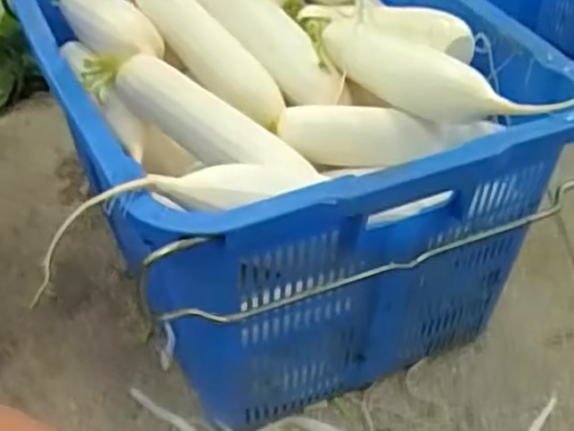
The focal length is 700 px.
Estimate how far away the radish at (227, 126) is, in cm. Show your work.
Edge pixels: (128, 58), (308, 178)
Actual size ≈ 22.6 cm
Size in the image = √((308 - 128)² + (178 - 58)²) = 216 px
Distance from the camera = focal length · actual size / size in the image = 700 · 22.6 / 216 = 73.2 cm
